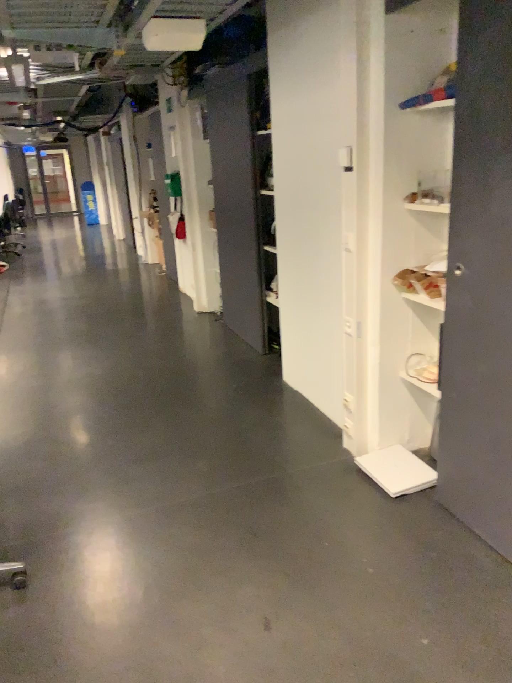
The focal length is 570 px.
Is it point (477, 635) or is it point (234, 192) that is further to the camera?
point (234, 192)

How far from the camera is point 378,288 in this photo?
8.67ft

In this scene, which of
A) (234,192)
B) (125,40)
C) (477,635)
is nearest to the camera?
(477,635)

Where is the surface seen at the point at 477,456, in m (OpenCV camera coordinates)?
(0.86, 0.47, 2.19)

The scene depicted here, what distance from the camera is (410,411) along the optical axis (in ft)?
9.34

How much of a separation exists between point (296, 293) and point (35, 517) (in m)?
1.88

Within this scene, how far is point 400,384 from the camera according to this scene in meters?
2.79

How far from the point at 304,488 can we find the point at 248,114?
106 inches

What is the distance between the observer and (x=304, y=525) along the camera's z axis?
2.40m

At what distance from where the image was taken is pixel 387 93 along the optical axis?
7.83 feet

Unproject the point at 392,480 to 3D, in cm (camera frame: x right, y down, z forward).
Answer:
(63, 67, 261)

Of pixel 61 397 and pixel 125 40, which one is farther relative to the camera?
pixel 61 397

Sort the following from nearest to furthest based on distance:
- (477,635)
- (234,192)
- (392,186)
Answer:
(477,635) < (392,186) < (234,192)

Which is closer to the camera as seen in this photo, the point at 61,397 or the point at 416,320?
the point at 416,320

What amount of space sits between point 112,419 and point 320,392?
129 centimetres

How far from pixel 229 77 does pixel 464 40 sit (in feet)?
8.55

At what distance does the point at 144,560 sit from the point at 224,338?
275 centimetres

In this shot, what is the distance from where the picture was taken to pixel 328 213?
10.1 ft

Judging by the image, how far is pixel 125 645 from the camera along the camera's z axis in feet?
6.13

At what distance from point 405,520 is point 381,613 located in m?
0.54

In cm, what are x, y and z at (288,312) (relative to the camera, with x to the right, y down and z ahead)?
(21, -14, 358)

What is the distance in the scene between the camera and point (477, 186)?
196 centimetres

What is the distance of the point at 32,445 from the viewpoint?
322 cm
